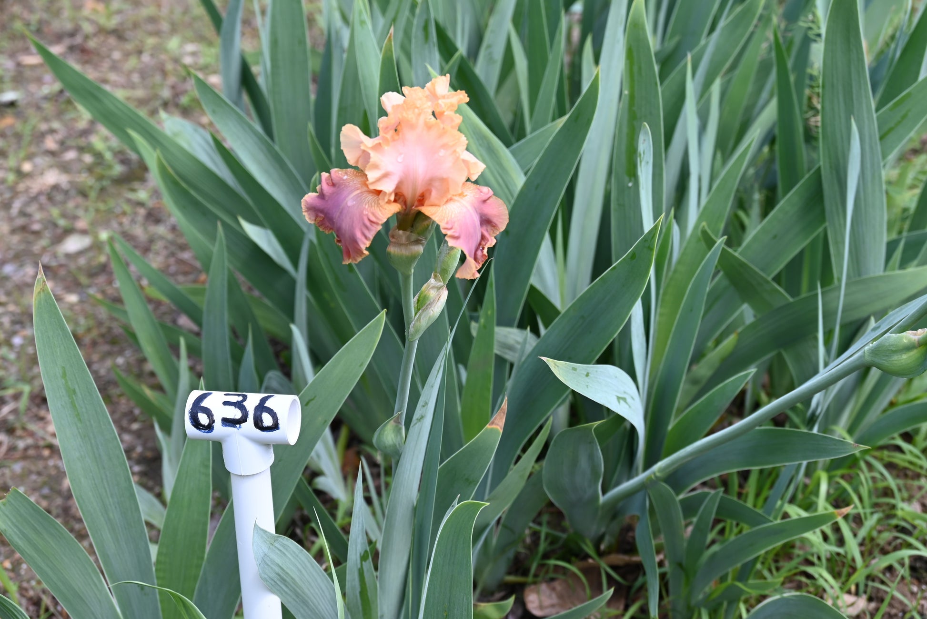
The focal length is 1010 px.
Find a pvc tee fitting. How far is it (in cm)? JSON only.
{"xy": [244, 425], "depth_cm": 59.9}
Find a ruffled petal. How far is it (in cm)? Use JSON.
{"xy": [415, 146], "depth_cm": 57.7}
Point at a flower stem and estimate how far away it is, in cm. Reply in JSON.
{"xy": [733, 430], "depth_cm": 69.7}
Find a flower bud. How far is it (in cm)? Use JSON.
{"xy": [428, 308], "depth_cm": 59.1}
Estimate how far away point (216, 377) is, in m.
0.89
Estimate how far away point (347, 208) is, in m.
0.58
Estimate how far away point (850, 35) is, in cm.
84.4
